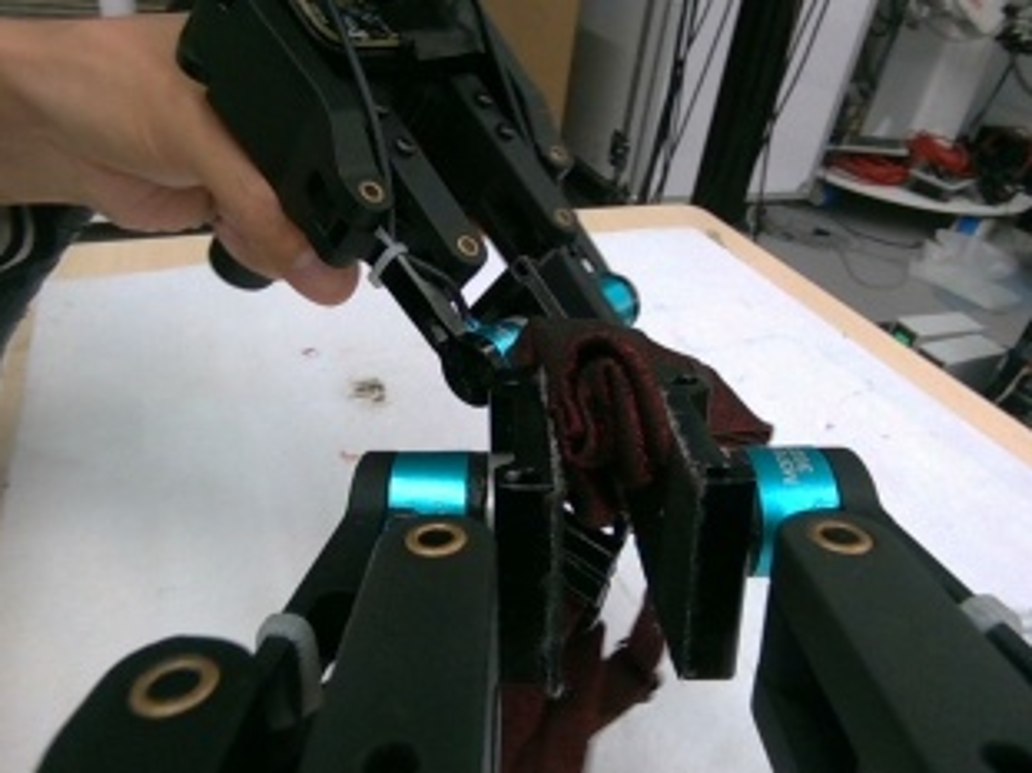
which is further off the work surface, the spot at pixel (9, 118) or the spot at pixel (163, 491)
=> the spot at pixel (9, 118)
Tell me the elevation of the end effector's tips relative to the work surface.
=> 17 cm
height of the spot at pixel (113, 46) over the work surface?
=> 19 cm
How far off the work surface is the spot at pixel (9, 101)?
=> 18 cm
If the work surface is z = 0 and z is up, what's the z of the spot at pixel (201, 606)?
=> 0 cm
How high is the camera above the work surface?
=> 24 cm
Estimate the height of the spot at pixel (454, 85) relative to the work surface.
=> 20 cm
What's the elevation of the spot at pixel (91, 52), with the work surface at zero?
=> 19 cm
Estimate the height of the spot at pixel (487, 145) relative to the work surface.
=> 19 cm
